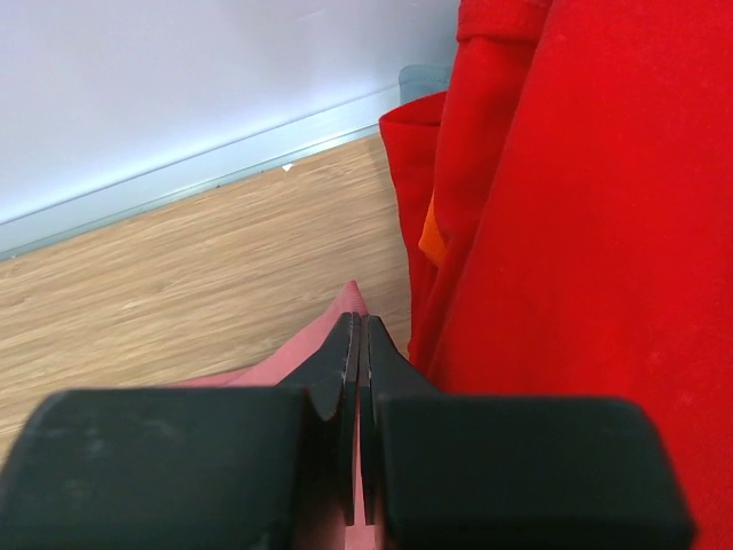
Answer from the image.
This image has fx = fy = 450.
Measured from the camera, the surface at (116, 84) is 27.6 centimetres away.
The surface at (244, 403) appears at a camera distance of 3.4 centimetres.
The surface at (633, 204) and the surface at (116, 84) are 29.5 centimetres apart.
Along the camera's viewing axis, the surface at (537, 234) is 11.8 centimetres out.
